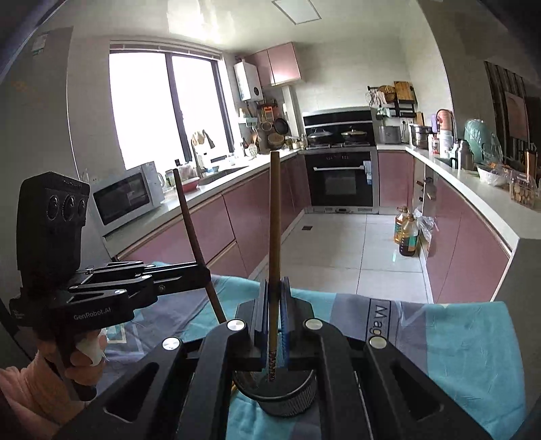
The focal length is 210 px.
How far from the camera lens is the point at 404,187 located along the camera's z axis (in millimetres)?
1776

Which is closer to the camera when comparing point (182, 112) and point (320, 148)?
point (182, 112)

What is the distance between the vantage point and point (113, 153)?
0.927 meters

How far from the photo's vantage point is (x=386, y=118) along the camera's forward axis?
1.871 m

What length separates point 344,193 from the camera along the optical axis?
2135 millimetres

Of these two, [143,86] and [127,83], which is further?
[143,86]

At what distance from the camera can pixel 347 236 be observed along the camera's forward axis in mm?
1824

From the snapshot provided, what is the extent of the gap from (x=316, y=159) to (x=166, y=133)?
149.9 centimetres

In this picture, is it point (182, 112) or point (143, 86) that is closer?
point (143, 86)

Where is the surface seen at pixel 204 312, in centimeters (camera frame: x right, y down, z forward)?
(-12.7, 14.6, 35.6)

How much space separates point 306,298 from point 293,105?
2594 millimetres

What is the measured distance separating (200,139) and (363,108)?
1810 mm

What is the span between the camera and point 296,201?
2214 mm

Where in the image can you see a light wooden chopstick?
(275, 229)

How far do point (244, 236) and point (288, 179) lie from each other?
3.082ft

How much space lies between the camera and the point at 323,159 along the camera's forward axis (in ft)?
6.685

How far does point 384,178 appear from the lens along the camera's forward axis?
1837 mm

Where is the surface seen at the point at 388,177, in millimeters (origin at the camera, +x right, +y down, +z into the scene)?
(1174, -575, 1813)
